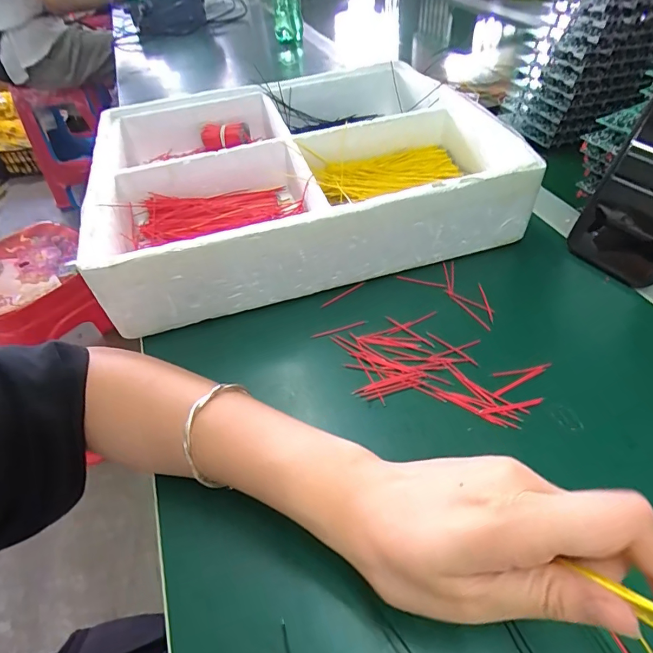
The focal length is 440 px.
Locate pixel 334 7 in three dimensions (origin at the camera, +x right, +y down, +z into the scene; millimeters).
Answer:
(30, -1217, 1665)

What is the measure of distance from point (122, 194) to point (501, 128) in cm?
38.4

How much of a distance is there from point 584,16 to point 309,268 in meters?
0.434

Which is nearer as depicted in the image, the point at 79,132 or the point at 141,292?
the point at 141,292

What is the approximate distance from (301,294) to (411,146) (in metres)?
0.218

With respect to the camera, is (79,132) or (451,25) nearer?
(451,25)

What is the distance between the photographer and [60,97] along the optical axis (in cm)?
193.5

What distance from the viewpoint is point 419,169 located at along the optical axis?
1.532 ft

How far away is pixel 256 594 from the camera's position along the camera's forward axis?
22.9cm

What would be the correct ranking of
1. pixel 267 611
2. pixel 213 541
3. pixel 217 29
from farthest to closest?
pixel 217 29 → pixel 213 541 → pixel 267 611

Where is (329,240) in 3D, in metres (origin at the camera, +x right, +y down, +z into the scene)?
(0.002, -0.068, 0.346)

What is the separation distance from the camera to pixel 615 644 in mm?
196

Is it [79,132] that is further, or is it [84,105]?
[79,132]

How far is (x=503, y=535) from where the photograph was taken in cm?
15.1

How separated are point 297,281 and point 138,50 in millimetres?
1032

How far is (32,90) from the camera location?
208.6cm

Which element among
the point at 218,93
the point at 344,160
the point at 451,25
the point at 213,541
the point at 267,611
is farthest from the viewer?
the point at 451,25

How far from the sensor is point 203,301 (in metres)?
0.357

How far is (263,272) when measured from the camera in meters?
0.352

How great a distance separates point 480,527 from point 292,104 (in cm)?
53.4

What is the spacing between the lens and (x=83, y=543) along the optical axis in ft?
3.294

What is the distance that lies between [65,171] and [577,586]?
2.867m

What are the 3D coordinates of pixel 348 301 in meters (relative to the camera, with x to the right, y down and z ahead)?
(0.019, -0.022, 0.378)
